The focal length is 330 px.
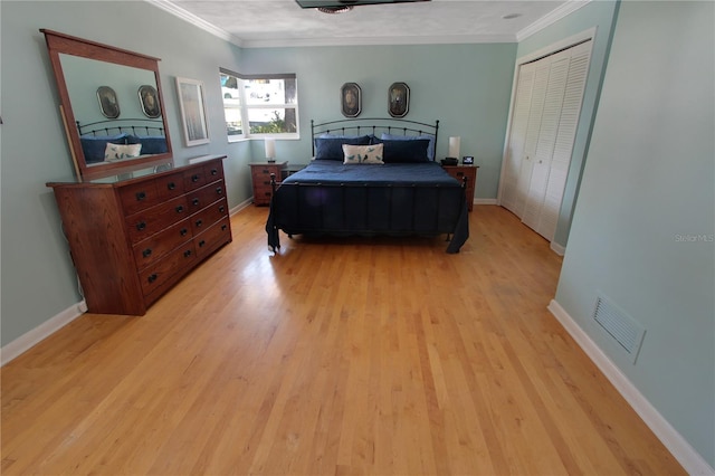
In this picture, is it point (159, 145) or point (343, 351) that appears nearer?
point (343, 351)

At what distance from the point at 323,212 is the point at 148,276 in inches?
66.1

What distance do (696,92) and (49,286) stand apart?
11.7ft

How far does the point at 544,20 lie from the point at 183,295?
4.76 metres

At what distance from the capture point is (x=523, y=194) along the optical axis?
4445 mm

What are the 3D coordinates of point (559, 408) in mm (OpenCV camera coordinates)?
(975, 824, 1579)

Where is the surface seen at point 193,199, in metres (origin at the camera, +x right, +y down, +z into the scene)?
(-1.46, -0.34, 2.91)

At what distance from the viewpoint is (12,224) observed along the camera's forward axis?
1.86 metres

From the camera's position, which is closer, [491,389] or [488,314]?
[491,389]

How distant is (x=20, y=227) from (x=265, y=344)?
157cm

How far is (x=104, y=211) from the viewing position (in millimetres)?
2102

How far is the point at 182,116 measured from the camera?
3.51m

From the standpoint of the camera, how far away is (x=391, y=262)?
3.23m

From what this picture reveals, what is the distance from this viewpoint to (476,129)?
5039mm

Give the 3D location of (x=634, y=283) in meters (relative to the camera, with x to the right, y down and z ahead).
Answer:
(1.40, 0.23, 1.65)

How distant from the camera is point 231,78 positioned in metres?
4.82

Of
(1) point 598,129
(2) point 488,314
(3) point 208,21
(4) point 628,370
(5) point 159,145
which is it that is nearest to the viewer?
(4) point 628,370

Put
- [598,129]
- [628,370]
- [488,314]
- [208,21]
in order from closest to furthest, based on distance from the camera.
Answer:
[628,370] → [598,129] → [488,314] → [208,21]

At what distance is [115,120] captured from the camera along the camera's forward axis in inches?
98.3

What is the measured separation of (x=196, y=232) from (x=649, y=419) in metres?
3.31

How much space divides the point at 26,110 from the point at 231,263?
177cm

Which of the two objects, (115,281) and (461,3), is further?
(461,3)

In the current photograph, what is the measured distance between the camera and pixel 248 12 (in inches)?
139
